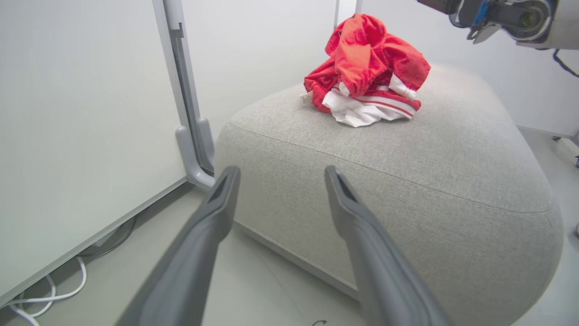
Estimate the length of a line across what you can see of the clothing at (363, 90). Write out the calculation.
True size ≈ 16.3 cm
Edge pixels: (343, 123), (396, 36)
Size in pixels = √((396 − 343)² + (123 − 36)²) = 102 px
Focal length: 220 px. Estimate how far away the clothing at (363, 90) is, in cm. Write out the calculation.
Distance from the camera = focal length × true size / size in pixels = 220 × 16.3 / 102 = 35.2 cm
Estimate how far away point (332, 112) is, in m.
0.386
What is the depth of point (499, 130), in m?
0.343
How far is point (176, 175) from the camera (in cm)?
65.8
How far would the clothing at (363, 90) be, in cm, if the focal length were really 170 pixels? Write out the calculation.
Distance from the camera = focal length × true size / size in pixels = 170 × 16.3 / 102 = 27.2 cm
